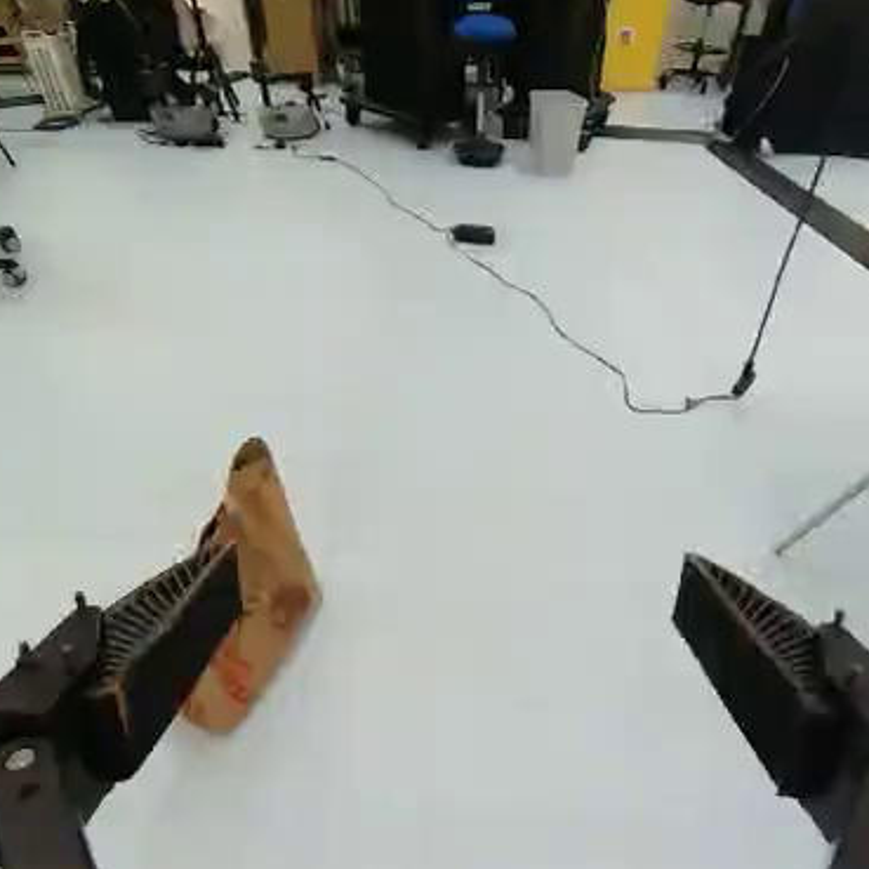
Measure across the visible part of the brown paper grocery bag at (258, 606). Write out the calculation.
Physical size: about 43.0 cm
Edges: (237, 726), (281, 478)
Apparent size = sqrt((281 - 237)^2 + (726 - 478)^2) = 252 px
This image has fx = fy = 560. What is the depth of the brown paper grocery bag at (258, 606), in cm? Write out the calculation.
Distance = focal length * physical size / apparent size = 560 * 43.0 / 252 = 95.6 cm
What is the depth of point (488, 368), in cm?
181.0
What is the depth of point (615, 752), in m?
0.943
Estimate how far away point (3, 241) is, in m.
2.303
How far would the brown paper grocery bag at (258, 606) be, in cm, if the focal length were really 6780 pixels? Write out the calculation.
Distance = focal length * physical size / apparent size = 6780 * 43.0 / 252 = 1156.9 cm
